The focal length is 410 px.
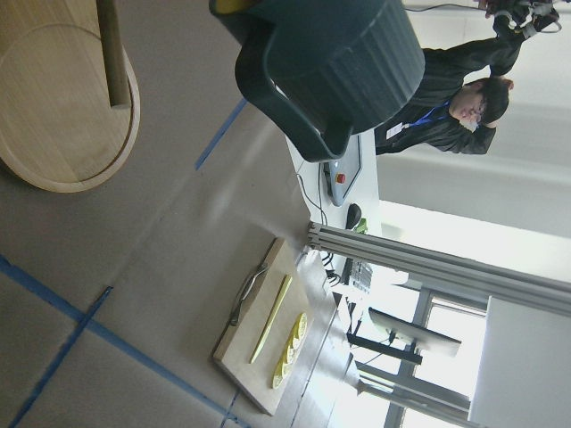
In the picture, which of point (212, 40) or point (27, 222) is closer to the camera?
point (27, 222)

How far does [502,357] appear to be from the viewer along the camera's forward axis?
0.761m

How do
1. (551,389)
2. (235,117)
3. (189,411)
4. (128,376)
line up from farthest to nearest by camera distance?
1. (551,389)
2. (189,411)
3. (235,117)
4. (128,376)

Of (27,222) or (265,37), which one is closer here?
(265,37)

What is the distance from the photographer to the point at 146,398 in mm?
504

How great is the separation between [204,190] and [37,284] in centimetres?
22.4

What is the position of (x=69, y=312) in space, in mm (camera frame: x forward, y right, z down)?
(378, -198, 88)

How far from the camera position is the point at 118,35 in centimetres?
20.3

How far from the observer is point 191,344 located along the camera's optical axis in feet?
1.864

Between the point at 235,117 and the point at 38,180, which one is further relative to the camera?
the point at 235,117

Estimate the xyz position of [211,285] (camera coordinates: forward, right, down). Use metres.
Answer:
(0.584, -0.104, 0.098)

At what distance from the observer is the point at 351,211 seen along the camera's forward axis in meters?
1.474

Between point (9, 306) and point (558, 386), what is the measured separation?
0.838m

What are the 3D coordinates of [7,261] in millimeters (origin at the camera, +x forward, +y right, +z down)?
(317, -214, 35)

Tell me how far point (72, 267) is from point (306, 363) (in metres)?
0.802

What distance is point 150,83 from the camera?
0.406 m

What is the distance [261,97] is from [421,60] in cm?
9.9

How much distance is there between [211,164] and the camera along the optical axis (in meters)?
0.523

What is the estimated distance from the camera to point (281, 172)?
2.308 ft

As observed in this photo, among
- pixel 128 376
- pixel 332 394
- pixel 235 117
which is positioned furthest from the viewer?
pixel 332 394

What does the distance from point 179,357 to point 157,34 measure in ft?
1.289

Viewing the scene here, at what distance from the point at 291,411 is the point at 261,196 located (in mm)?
635

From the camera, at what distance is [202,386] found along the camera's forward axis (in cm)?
61.8
